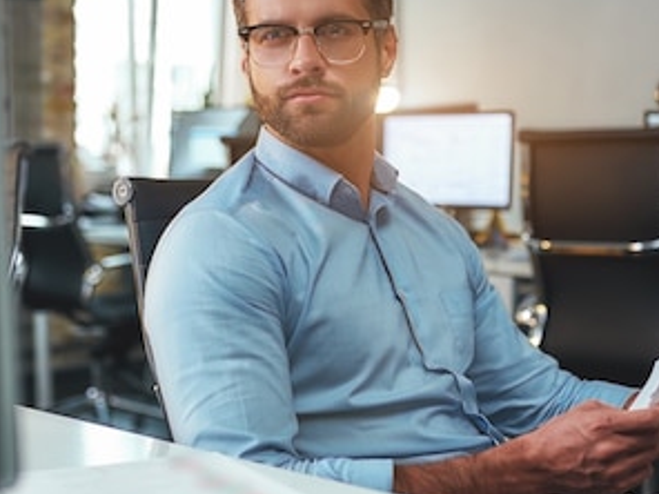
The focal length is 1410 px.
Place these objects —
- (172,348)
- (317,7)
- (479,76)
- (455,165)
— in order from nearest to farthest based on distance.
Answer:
(172,348) < (317,7) < (455,165) < (479,76)

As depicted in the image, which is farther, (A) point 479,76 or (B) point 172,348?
(A) point 479,76

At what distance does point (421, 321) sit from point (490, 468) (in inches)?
11.6

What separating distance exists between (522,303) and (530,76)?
11.0 ft

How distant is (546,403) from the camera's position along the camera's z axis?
78.2 inches

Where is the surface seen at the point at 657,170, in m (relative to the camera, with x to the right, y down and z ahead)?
(0.85, -0.20, 3.62)

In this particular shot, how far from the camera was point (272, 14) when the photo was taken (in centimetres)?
187

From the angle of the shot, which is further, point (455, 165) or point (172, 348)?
point (455, 165)

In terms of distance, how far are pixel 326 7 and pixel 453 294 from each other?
0.42 meters

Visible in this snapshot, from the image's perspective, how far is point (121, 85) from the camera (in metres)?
8.12

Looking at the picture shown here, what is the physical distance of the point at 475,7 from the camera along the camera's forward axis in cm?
794

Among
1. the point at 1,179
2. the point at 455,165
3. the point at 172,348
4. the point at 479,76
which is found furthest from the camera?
the point at 479,76

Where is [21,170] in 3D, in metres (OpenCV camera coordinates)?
(-0.76, -0.19, 3.49)

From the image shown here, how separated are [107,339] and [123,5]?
3055mm

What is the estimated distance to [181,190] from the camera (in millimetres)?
2061

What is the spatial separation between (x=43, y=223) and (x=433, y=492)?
411 cm

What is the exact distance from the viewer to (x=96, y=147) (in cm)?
797

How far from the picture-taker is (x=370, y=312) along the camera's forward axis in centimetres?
174

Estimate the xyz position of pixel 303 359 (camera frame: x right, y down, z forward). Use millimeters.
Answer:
(-31, 136, 1714)

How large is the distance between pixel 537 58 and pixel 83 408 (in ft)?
10.2

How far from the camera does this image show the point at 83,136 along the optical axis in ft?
26.1

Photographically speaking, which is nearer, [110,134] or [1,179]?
[1,179]

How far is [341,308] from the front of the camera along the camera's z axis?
1729mm
